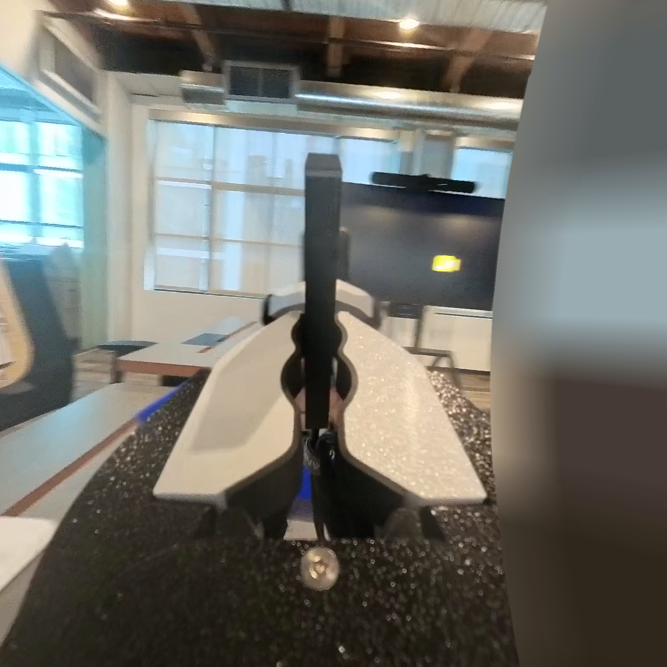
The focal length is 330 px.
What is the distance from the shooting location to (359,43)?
110.40 inches

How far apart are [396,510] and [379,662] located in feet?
0.075

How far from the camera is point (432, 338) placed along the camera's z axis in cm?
427.5

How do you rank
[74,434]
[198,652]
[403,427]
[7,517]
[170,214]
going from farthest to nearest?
[170,214], [74,434], [7,517], [403,427], [198,652]

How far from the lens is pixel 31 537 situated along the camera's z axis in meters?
0.334

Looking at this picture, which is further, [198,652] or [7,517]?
[7,517]

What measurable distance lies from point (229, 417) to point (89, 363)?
4145mm

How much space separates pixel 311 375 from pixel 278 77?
3.817m

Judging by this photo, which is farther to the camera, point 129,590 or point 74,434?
point 74,434

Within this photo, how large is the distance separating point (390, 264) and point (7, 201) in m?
4.669

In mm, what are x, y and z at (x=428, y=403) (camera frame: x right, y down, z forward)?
(24, 18, 85)

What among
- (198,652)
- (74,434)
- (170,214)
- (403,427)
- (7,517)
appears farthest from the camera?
(170,214)

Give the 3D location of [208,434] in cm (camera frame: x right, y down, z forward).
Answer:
(-2.9, 2.3, 7.4)

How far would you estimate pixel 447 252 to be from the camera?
9.579 feet

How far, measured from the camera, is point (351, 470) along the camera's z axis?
0.070 m

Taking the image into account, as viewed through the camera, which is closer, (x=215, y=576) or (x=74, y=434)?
(x=215, y=576)

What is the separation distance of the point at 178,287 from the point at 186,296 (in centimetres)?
19.3

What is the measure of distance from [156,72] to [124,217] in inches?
61.75

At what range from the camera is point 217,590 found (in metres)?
0.046

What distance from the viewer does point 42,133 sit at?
3733mm

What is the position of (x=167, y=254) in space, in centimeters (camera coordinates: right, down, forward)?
(-213.3, -100.9, 414.3)

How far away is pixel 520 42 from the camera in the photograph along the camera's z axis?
285.7cm

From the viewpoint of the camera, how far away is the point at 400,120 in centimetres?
342.4
